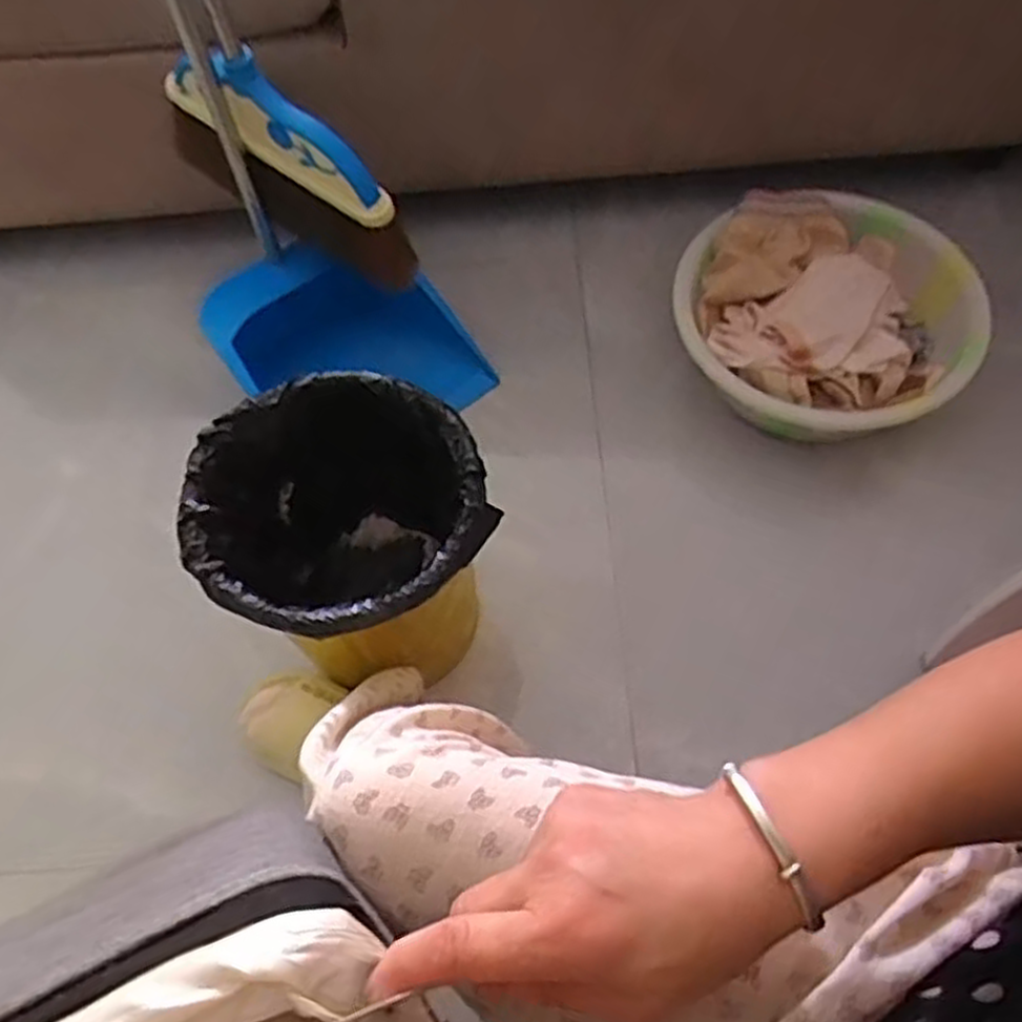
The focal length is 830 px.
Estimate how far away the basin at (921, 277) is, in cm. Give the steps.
Edges: (672, 319), (993, 319)
Physical size ~ 39.1 cm
Size in the image = 993 - 672 = 321 px
Depth = focal length * physical size / size in the image = 830 * 39.1 / 321 = 101.1 cm
